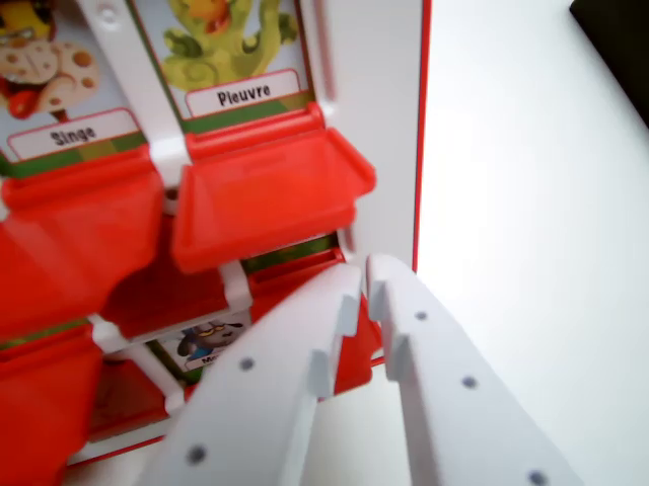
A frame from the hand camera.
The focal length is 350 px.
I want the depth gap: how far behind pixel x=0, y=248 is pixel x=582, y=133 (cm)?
10.5 cm.

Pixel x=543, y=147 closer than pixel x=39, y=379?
No.

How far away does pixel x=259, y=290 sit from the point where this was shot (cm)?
8.7 cm.

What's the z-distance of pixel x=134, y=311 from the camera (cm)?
8.1 cm.

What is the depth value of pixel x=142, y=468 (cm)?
12.4 cm.

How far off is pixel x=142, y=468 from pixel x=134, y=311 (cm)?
8.1 cm.

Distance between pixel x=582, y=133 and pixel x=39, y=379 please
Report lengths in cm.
20.9 cm.

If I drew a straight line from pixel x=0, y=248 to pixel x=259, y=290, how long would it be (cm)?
4.9 cm.

